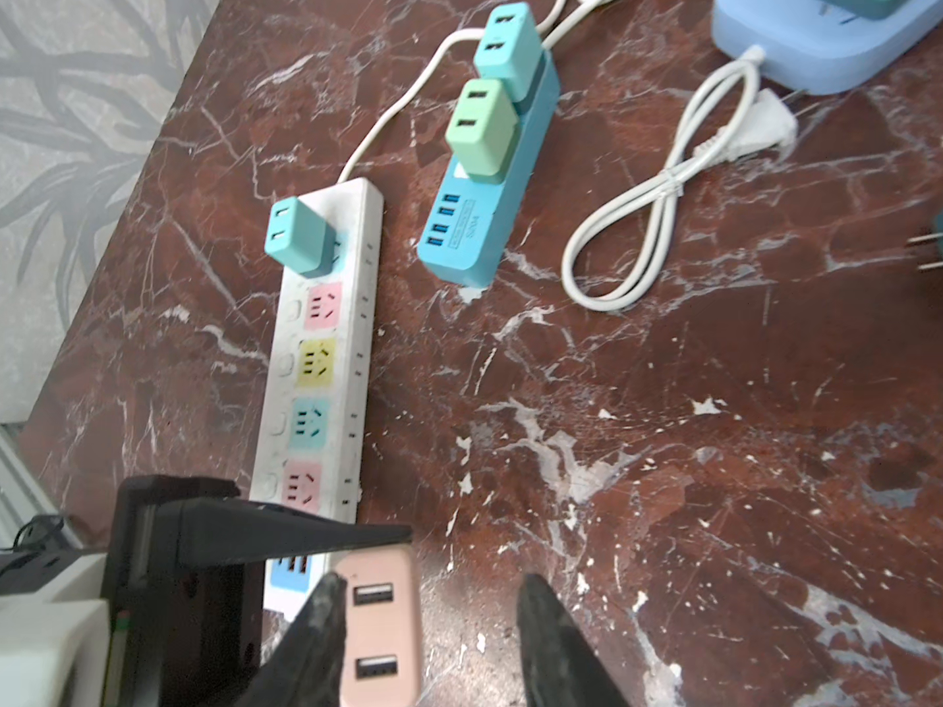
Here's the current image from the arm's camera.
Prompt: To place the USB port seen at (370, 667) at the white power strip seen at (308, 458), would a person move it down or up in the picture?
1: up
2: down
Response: 1: up

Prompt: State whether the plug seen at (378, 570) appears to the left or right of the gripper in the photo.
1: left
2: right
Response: 1: left

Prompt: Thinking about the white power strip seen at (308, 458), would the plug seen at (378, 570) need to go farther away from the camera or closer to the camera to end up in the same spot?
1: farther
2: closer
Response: 1: farther

